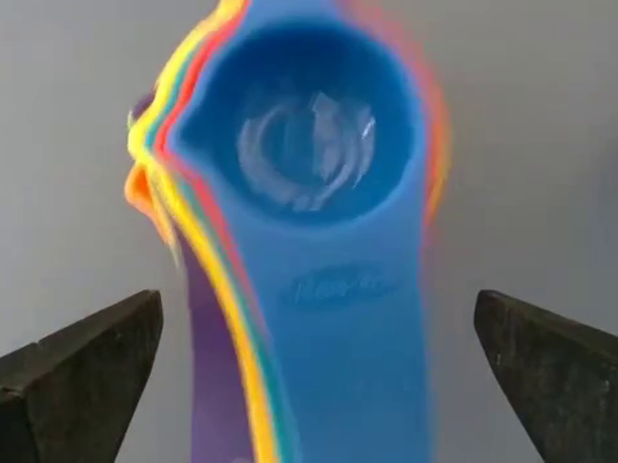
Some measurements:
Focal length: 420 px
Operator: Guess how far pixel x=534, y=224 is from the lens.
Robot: ~0.179 m
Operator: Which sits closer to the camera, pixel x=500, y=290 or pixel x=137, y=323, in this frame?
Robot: pixel x=137, y=323
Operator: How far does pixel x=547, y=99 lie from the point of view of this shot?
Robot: ~0.178 m
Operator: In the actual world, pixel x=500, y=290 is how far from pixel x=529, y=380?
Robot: ~0.093 m
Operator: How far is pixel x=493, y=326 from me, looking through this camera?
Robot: ~0.102 m
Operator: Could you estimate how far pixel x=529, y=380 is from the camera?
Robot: ~0.089 m
